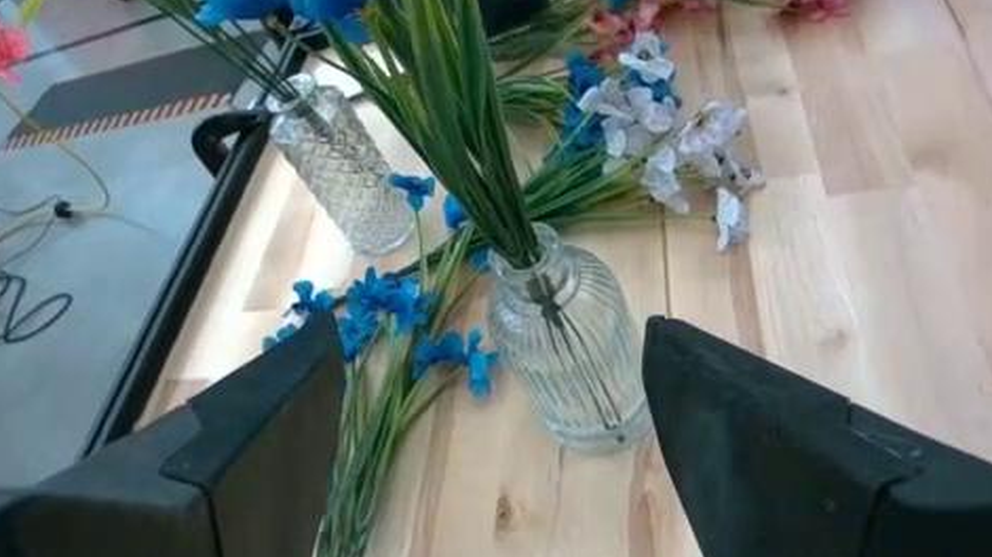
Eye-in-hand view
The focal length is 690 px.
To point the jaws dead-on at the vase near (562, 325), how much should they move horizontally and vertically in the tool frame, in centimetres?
4.3 centimetres right and 8.3 centimetres down
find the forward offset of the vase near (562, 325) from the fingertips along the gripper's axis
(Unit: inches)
approx. 6.3 inches
